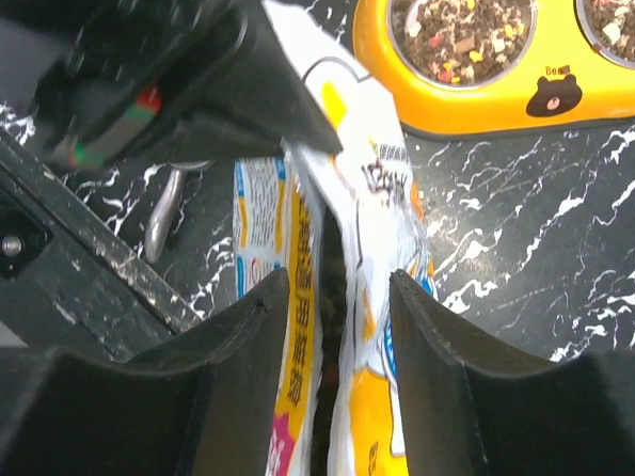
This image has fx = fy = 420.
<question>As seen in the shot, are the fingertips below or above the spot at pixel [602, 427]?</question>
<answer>In the shot, the fingertips are above the spot at pixel [602, 427].</answer>
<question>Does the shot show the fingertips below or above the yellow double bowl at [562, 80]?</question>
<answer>In the shot, the fingertips are below the yellow double bowl at [562, 80].</answer>
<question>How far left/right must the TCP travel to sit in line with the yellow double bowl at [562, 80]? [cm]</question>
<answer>About 20.7 centimetres to the right.</answer>
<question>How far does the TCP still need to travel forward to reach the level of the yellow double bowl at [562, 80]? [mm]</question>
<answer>Still 271 millimetres.</answer>
